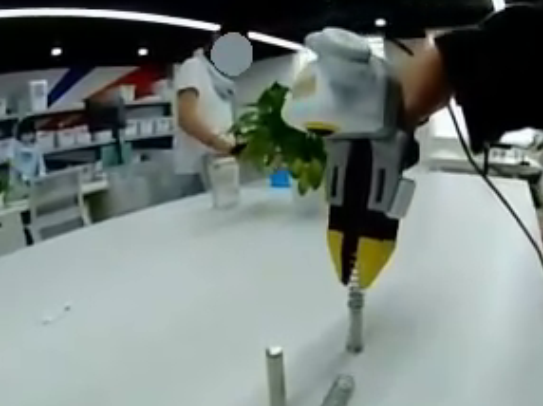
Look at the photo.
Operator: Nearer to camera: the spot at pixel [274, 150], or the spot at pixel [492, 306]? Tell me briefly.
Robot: It looks like the spot at pixel [492, 306] is nearer.
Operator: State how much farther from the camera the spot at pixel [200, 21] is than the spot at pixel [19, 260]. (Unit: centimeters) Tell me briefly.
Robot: Estimated 414.7 cm.
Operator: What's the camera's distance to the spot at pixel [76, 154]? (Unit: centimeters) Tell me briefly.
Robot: 561.9 cm.
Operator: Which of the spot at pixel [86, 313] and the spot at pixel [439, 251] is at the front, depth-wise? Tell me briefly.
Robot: the spot at pixel [86, 313]
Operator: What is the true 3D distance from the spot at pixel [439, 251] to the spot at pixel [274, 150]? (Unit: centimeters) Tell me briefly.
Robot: roughly 48.5 cm
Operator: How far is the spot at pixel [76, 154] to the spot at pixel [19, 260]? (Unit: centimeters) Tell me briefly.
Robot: My estimate is 538.9 cm.
